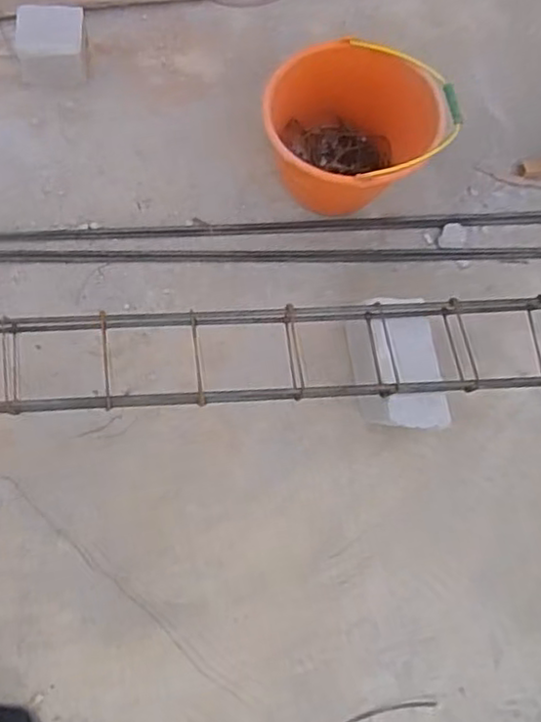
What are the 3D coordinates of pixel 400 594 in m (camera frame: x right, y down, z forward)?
(0.216, 0.397, 1.249)

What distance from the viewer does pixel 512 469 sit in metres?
1.343

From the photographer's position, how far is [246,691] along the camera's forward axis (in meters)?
1.184

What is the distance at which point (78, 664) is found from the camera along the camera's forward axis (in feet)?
3.797

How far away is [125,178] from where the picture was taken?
139.6 centimetres

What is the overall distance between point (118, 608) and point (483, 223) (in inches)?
42.05

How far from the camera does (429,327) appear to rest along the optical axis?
1.188 meters

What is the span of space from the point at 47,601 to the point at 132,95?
107.3 cm

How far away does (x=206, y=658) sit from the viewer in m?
1.189

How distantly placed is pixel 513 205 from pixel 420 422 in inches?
23.57

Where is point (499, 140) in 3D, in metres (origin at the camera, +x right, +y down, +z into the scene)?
(0.499, -0.498, 1.536)

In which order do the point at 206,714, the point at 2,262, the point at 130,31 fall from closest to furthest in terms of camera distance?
1. the point at 206,714
2. the point at 2,262
3. the point at 130,31

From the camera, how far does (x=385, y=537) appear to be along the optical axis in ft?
4.153

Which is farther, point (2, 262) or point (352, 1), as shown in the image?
point (352, 1)

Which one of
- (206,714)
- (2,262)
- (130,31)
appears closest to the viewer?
(206,714)

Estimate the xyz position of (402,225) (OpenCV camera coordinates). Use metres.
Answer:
(0.273, -0.296, 1.458)

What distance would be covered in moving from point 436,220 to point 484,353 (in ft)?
0.972

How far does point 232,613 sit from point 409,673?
0.311 m

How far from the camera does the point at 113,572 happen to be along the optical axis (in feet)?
4.034

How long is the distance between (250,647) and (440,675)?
32.5 cm

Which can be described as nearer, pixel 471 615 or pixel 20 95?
pixel 471 615

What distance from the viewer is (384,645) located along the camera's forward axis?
1.229 m

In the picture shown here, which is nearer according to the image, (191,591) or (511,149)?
(191,591)
